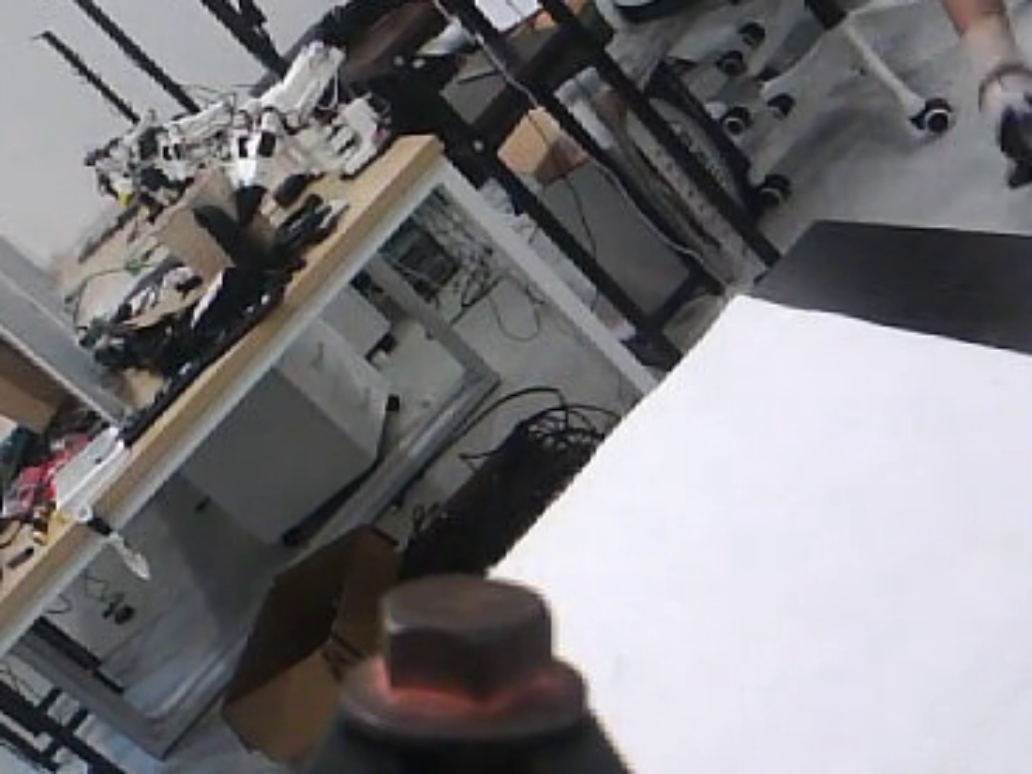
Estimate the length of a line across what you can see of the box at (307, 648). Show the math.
Physical size ≈ 42.1 cm
Opposite edges: (257, 750), (367, 531)
Size in the image = √((367 − 257)² + (750 − 531)²) = 245 px
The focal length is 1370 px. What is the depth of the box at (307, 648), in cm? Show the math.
Distance from the camera = focal length × physical size / size in the image = 1370 × 42.1 / 245 = 235.4 cm
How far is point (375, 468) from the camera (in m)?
3.381
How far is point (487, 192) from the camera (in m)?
2.161
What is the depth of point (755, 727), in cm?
61.0
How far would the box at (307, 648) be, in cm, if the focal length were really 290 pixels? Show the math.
Distance from the camera = focal length × physical size / size in the image = 290 × 42.1 / 245 = 49.8 cm
